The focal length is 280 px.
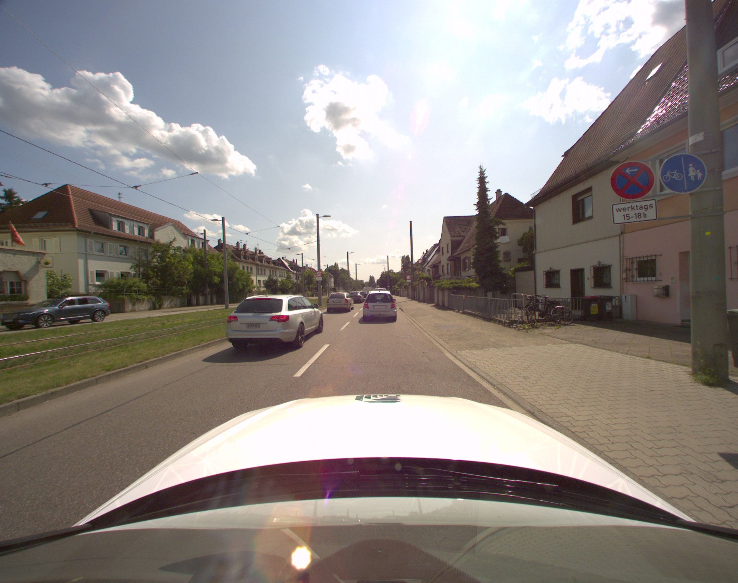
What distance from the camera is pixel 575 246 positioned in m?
12.9

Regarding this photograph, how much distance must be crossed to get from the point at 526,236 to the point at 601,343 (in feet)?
63.5

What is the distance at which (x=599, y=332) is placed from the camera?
7904 millimetres

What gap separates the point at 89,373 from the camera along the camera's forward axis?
4874 millimetres

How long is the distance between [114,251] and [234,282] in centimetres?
1504

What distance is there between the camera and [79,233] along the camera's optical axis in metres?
27.4

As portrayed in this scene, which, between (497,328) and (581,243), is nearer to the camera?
(497,328)

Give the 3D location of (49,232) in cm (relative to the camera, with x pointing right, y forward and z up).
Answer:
(-3155, 2683, 548)

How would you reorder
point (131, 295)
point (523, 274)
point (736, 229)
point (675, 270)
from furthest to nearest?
1. point (131, 295)
2. point (523, 274)
3. point (675, 270)
4. point (736, 229)

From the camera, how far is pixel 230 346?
22.7 ft

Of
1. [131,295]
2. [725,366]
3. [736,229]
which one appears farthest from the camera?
[131,295]

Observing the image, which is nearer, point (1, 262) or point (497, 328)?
point (497, 328)

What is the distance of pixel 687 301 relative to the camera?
8496mm

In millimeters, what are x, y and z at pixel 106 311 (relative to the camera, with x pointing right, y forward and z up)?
(-19046, 19643, -1504)

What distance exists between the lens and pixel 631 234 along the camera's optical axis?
33.0ft

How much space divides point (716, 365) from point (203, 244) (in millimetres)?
56121

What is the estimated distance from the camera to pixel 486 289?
64.6 ft

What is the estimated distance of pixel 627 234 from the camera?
1029 centimetres

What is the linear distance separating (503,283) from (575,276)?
6.33 meters

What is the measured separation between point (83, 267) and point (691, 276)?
43.4m

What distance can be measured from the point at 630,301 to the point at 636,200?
797 cm

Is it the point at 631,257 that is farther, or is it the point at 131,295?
the point at 131,295

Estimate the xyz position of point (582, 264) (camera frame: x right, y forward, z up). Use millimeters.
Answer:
(9394, 12460, 1129)
